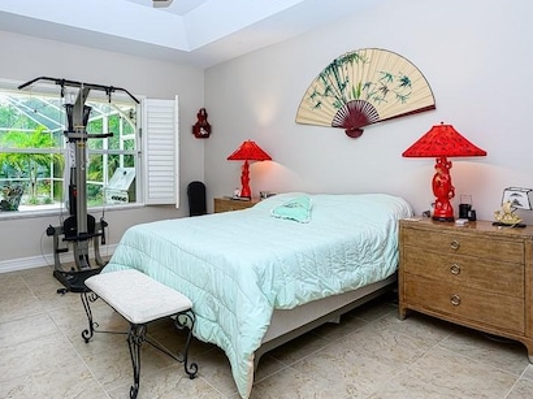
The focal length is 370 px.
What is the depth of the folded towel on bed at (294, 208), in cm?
317.8
